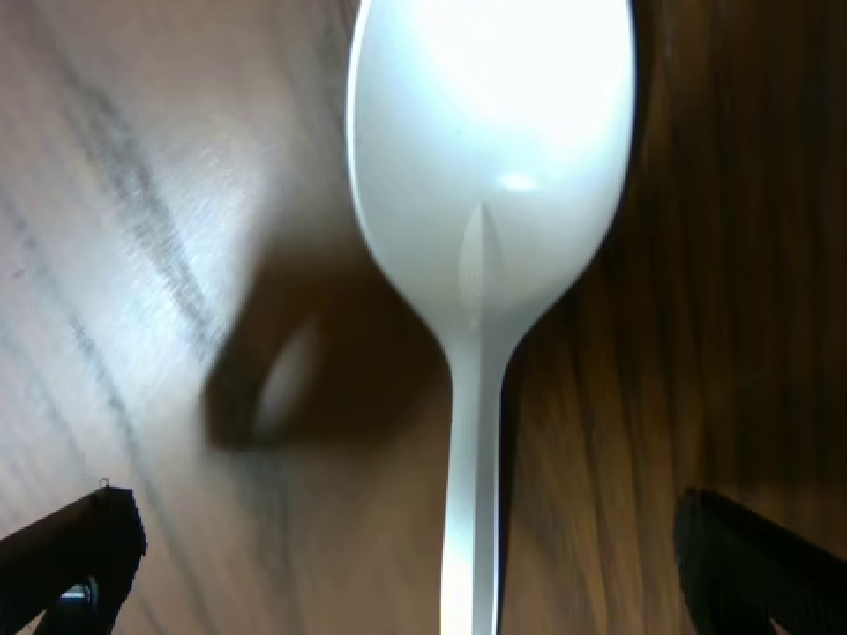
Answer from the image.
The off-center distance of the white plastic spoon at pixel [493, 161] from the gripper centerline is 1.4 cm to the right.
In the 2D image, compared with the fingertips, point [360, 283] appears higher.
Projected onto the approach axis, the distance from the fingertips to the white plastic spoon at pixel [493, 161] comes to 1.4 cm.
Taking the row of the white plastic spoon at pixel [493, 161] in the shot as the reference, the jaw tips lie below it.
